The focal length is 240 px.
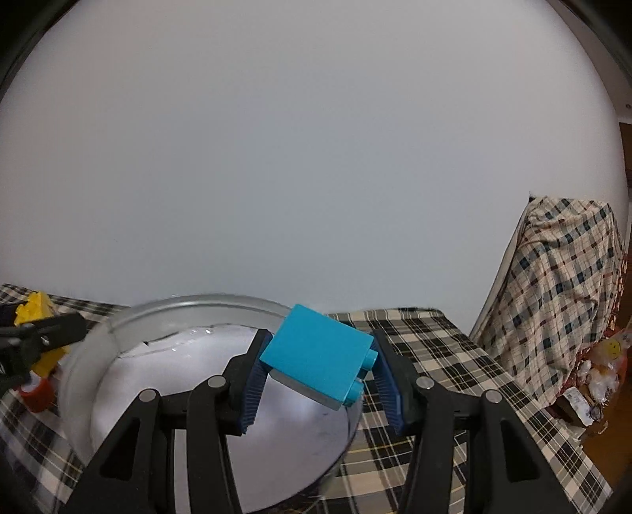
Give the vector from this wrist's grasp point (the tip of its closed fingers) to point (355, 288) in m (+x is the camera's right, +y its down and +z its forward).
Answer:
(0.061, -0.011, 0.274)

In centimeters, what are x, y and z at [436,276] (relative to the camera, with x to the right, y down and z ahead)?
(22.9, 0.8, 43.0)

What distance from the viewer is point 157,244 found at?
31.7cm

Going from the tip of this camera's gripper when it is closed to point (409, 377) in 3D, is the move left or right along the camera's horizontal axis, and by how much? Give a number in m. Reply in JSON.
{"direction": "right", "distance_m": 0.033}

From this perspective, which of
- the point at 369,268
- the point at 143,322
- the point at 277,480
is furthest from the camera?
the point at 369,268

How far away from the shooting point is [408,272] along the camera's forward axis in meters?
0.413

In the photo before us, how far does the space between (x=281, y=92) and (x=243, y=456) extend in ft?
1.388

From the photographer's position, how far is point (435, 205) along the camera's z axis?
0.376 metres

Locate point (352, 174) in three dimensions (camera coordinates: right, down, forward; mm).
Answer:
(51, -145, 335)

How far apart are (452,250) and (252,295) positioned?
1.223 ft

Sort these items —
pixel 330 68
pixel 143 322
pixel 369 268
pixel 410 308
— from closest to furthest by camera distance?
pixel 143 322 → pixel 330 68 → pixel 369 268 → pixel 410 308

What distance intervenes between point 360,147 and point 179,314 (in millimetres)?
343

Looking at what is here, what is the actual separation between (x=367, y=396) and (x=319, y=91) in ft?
1.320

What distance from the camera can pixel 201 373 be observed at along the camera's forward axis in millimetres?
231

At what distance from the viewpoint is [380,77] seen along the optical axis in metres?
0.279

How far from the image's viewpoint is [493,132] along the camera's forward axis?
338 mm

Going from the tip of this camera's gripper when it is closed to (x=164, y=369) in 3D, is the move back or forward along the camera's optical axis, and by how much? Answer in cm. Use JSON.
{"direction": "forward", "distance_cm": 9.1}

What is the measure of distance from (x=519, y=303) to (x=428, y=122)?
43.0 centimetres

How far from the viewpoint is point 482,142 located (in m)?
0.345

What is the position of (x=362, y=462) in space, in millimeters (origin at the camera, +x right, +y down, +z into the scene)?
(38, 161, 158)

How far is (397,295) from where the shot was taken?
1.395ft

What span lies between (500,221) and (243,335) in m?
0.549

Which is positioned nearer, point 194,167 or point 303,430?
point 303,430

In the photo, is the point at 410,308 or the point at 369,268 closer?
the point at 369,268

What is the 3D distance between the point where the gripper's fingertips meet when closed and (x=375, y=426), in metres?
0.142

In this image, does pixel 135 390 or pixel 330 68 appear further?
pixel 330 68

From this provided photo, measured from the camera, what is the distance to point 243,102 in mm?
269
